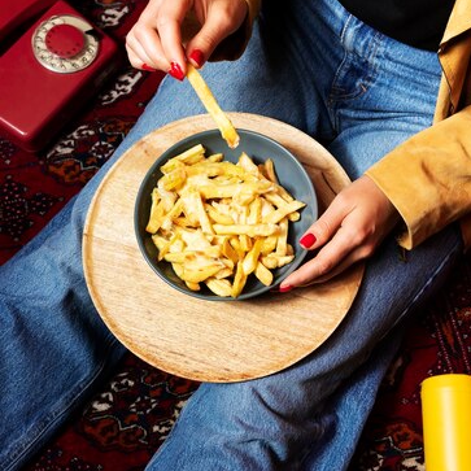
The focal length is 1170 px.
Compute the depth of the wooden serving tray at pixel x=187, y=315 in camera coordinates. Give it in mm. Digits only.
=> 1106
In this photo, does the blue ceramic bowl at pixel x=258, y=156 lie less than 700 millimeters from the point the shot was taken from? True or false?
=> false
Camera distance of the bowl of fries at pixel x=225, y=216, in mm? Digits only.
=> 1089
What's the 3D distance the wooden serving tray at pixel x=187, y=315 to the bowl of fries at pixel x=225, y=216, in mm? Digits only.
=> 102
